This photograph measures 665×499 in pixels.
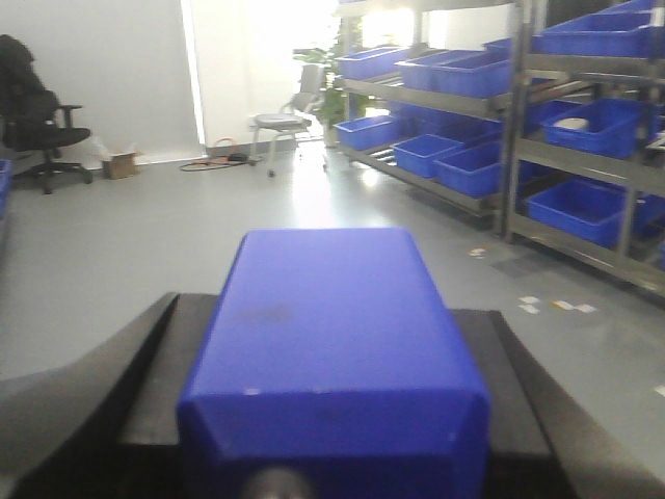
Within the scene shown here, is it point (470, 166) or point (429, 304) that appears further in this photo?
point (470, 166)

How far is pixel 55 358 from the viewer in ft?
6.215

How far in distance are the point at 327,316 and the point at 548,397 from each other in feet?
0.121

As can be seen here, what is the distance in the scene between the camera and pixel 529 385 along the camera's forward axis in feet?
0.277

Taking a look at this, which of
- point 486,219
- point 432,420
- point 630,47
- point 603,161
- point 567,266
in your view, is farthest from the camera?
point 486,219

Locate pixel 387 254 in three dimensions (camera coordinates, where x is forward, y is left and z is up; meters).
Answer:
(0.105, -0.014, -0.006)

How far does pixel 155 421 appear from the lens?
77 millimetres

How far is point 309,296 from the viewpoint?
9.1 centimetres

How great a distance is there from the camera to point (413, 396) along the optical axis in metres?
0.069

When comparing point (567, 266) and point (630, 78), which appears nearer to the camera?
point (630, 78)

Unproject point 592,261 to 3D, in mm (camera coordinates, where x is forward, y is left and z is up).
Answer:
(2260, -1194, -151)

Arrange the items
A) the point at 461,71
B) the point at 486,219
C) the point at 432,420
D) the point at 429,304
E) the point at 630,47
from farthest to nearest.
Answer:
the point at 486,219, the point at 461,71, the point at 630,47, the point at 429,304, the point at 432,420

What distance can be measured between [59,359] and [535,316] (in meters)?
1.818

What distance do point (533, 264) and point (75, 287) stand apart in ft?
7.140

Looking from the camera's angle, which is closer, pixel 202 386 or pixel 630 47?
pixel 202 386

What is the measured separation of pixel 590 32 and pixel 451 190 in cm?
107.4

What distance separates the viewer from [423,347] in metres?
0.078

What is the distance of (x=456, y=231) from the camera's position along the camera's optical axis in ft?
9.646

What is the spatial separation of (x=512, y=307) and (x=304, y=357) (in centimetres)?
224.0

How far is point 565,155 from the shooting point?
2.315 metres

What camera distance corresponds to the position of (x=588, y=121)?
2.372m

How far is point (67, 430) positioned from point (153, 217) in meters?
3.410

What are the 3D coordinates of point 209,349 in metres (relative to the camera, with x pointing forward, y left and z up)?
(0.078, 0.017, -0.019)
